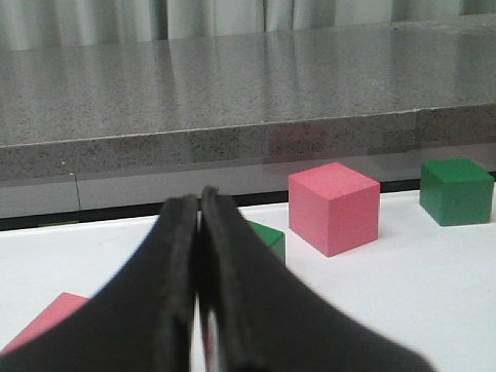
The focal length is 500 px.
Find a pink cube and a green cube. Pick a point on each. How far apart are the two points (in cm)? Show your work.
Pink cube: at (333, 199), depth ≈ 44.7 cm
Green cube: at (456, 187), depth ≈ 48.4 cm
Offset across the image ≈ 12.7 cm
Depth offset = 48.4 - 44.7 = 3.7 cm
Straight-line distance = √(offset across the image² + depth offset²) = √(12.7² + 3.7²) = 13.2 cm
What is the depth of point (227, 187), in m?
0.564
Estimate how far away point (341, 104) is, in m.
0.577
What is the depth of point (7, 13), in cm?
110.3
